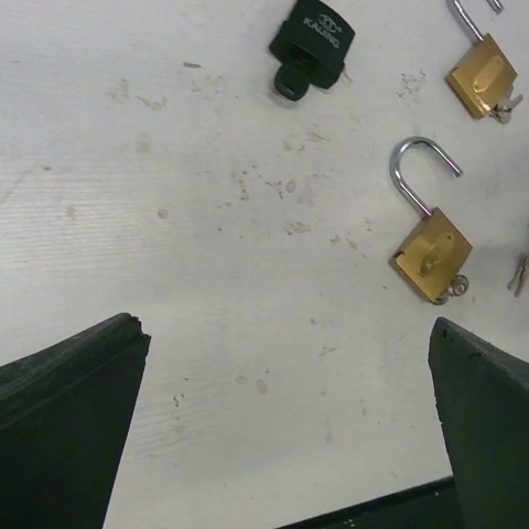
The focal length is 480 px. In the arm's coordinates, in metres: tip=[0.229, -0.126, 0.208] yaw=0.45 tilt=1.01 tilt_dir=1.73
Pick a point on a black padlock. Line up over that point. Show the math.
Black padlock: pixel (310, 46)
Going straight down, the gripper lands at: (172, 310)
Offset right in the picture ≈ 0.087 m
Offset up in the picture ≈ 0.194 m
Picture right, in the arm's axes = (cos(yaw), sin(yaw)) = (cos(0.45), sin(0.45)) = (0.900, 0.435)
Picture up, in the arm's axes = (-sin(yaw), cos(yaw)) = (-0.435, 0.900)
Move = offset right × picture right + offset up × picture up = 0.087 × (0.900, 0.435) + 0.194 × (-0.435, 0.900) = (-0.006, 0.212) m
New position = tip + move = (0.229, -0.126) + (-0.006, 0.212) = (0.223, 0.086) m
Length of the move = √((-0.006)² + 0.212²) = 0.212 m
Lined up to begin with (within 0.02 m)? 0.212 ≥ 0.02, so no
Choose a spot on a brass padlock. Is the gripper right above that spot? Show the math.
Brass padlock: pixel (433, 252)
Going straight down, the gripper lands at: (172, 310)
Offset right in the picture ≈ 0.210 m
Offset up in the picture ≈ 0.049 m
Picture right, in the arm's axes = (cos(yaw), sin(yaw)) = (cos(0.45), sin(0.45)) = (0.900, 0.435)
Picture up, in the arm's axes = (-sin(yaw), cos(yaw)) = (-0.435, 0.900)
Move = offset right × picture right + offset up × picture up = 0.210 × (0.900, 0.435) + 0.049 × (-0.435, 0.900) = (0.168, 0.135) m
New position = tip + move = (0.229, -0.126) + (0.168, 0.135) = (0.397, 0.009) m
Length of the move = √(0.168² + 0.135²) = 0.216 m
Lined up (within 0.02 m)? 0.216 ≥ 0.02, so no
